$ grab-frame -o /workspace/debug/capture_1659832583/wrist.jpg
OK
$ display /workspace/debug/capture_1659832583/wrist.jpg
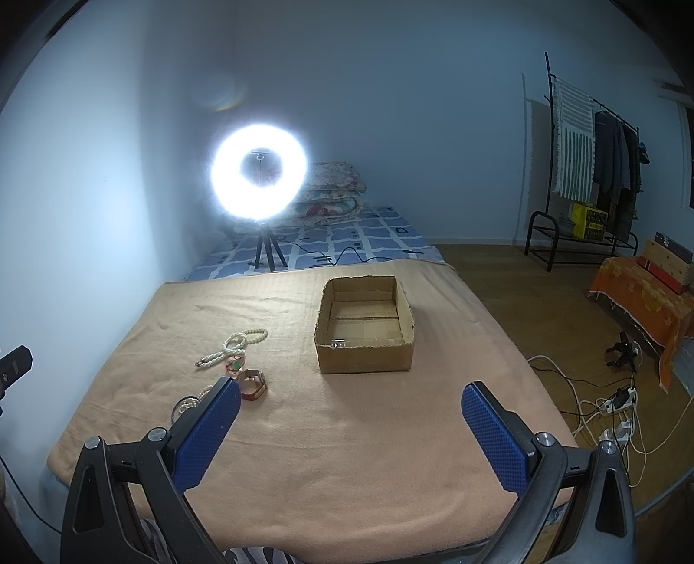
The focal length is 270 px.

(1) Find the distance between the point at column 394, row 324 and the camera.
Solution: 57.6 cm
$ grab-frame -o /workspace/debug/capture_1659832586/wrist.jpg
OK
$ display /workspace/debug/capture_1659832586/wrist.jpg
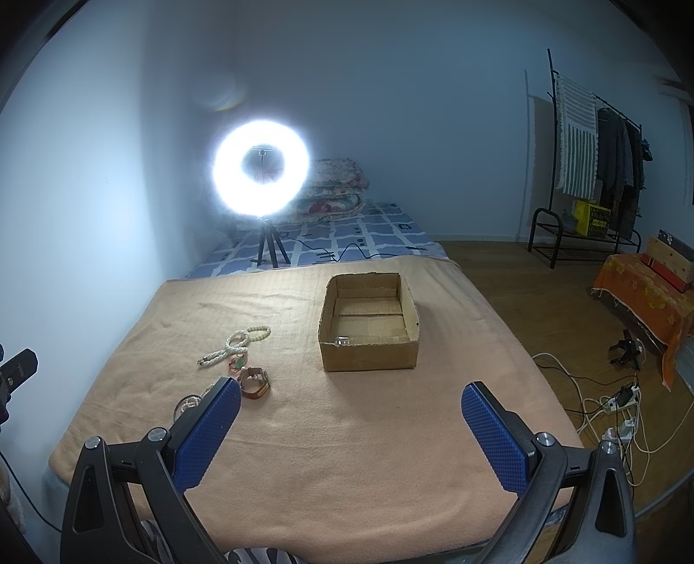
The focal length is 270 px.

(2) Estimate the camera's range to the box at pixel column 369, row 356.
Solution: 42.8 cm
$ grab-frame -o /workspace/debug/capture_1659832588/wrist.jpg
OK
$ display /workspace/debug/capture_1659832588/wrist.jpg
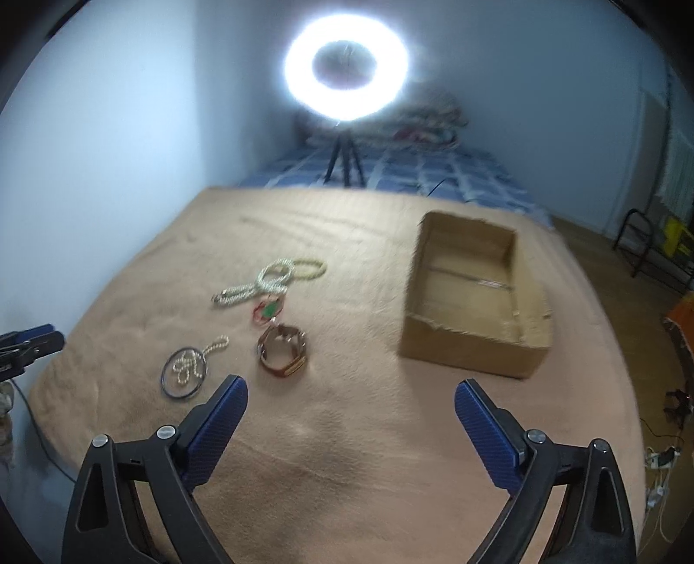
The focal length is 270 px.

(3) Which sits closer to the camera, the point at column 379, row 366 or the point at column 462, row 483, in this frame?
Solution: The point at column 462, row 483
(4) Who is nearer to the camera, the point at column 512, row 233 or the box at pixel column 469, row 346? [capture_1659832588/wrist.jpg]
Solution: The box at pixel column 469, row 346
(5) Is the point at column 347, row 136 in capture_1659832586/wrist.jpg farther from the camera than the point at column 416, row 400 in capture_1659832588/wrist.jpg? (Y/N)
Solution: Y
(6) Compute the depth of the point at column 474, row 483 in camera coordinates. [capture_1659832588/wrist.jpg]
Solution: 18.3 cm
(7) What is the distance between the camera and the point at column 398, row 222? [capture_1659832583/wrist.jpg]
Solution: 139.3 cm
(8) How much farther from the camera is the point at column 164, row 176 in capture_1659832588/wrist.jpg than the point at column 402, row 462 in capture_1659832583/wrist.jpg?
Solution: 19.1 cm
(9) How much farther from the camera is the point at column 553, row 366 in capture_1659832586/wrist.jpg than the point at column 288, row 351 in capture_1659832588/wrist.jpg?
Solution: 49.5 cm
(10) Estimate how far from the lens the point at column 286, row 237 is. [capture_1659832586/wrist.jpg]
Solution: 116.3 cm
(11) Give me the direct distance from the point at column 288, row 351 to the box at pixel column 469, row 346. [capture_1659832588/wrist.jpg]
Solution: 19.4 cm
